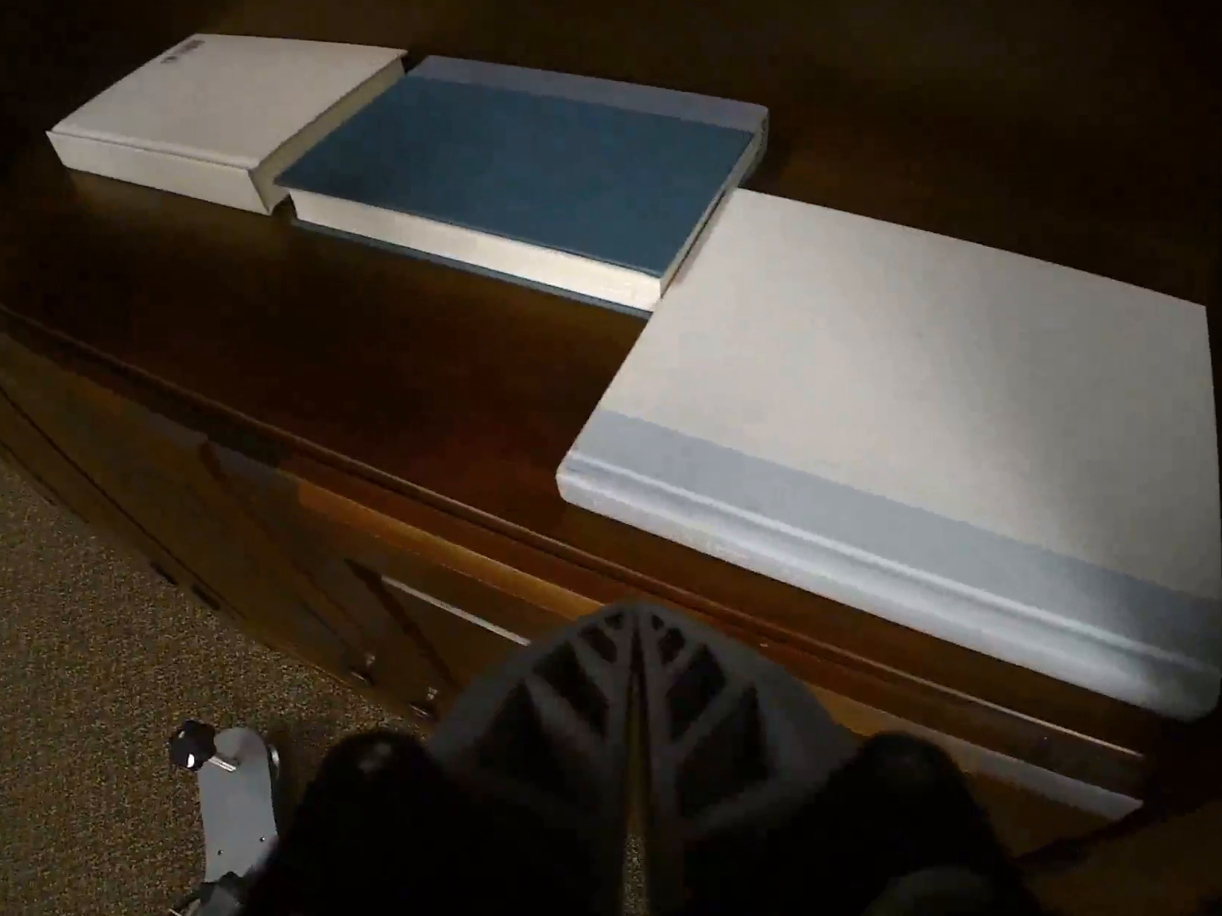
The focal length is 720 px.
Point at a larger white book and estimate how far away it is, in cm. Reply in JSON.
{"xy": [949, 436], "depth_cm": 27.2}
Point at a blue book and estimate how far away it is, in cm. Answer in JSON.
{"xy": [579, 185], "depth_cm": 36.9}
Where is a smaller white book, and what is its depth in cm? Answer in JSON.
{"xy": [215, 114], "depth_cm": 44.7}
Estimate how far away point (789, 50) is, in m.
0.381
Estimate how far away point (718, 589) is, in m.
0.262
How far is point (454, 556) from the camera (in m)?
0.294
